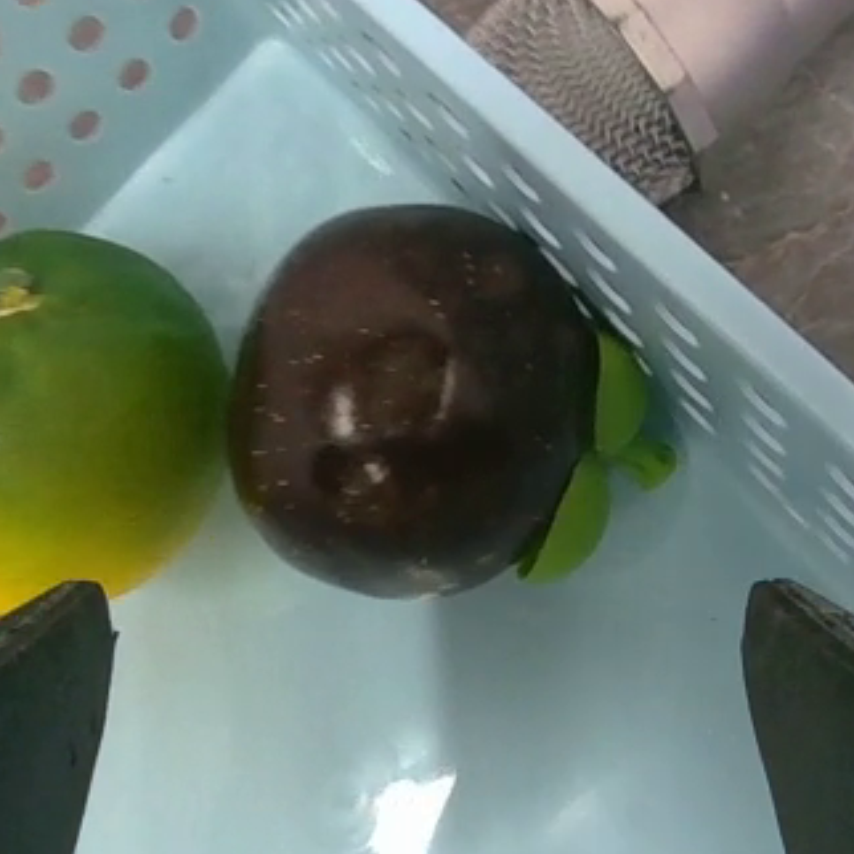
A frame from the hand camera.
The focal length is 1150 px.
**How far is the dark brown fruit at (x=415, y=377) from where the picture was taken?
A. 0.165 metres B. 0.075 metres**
A.

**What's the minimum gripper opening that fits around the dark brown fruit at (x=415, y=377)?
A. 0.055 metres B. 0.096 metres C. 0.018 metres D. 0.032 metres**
A.

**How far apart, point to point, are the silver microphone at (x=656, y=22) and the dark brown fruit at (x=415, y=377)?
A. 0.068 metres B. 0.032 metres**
A.

